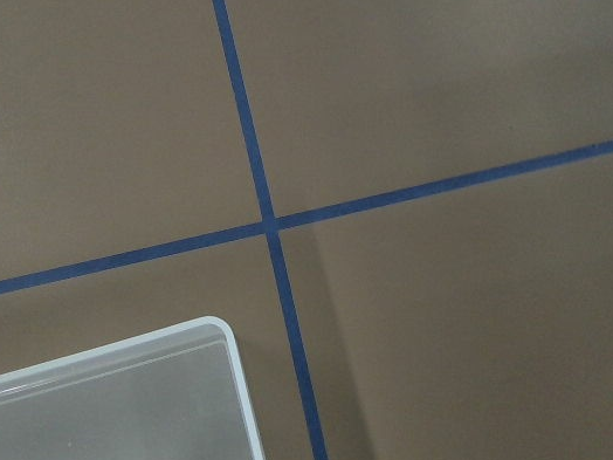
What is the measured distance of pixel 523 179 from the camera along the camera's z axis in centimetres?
43.6

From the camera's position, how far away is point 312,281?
417 millimetres

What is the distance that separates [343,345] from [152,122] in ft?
0.758

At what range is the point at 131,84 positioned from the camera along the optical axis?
43.7 centimetres

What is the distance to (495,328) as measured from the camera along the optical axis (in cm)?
41.7

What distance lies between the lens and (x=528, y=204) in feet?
1.420

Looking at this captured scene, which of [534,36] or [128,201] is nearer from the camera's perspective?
[128,201]

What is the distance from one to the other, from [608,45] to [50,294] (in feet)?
1.606

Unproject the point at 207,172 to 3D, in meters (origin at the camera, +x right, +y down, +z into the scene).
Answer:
(-0.078, -0.045, 0.428)

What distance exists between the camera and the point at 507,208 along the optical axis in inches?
17.00

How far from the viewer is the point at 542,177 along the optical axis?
437mm

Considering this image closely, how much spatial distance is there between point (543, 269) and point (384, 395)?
6.11 inches

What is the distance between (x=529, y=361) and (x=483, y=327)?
4.1 centimetres

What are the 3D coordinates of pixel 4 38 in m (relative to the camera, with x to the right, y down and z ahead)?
(-0.250, -0.159, 0.439)

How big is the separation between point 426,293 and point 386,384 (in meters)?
0.075

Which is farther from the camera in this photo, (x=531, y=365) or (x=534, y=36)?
(x=534, y=36)

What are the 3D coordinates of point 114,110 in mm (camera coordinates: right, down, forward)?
(-155, -96, 433)

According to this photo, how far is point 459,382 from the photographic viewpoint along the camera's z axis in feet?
1.344

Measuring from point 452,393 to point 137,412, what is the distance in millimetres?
232

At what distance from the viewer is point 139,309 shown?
40.9cm
